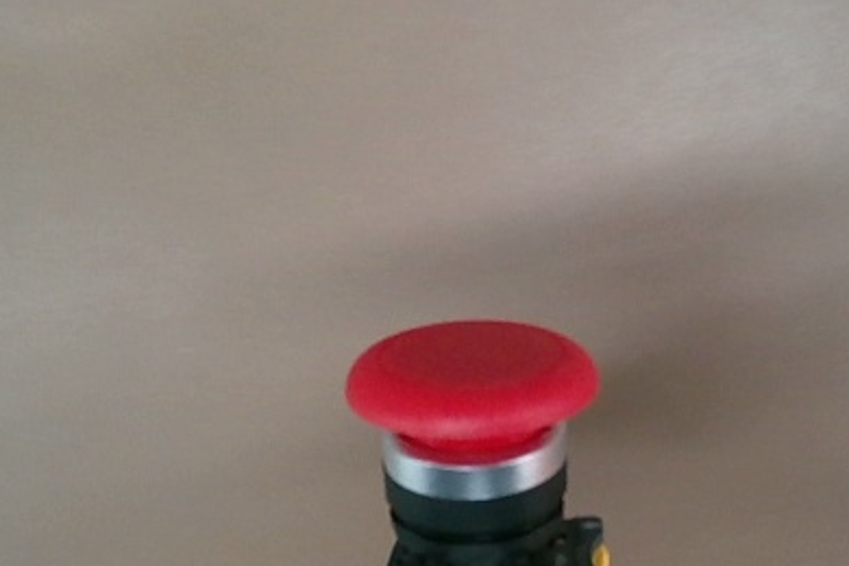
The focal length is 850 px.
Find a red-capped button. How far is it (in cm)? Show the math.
Location: (471, 392)
Edges: (347, 391), (597, 391)
Size in the image = 597 − 347 = 250 px
Actual size ≈ 3.9 cm
Distance = focal length × actual size ÷ size in the image = 850 × 3.9 ÷ 250 = 13.3 cm
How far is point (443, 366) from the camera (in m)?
0.133
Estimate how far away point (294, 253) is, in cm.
39.1
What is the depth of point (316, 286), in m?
0.393
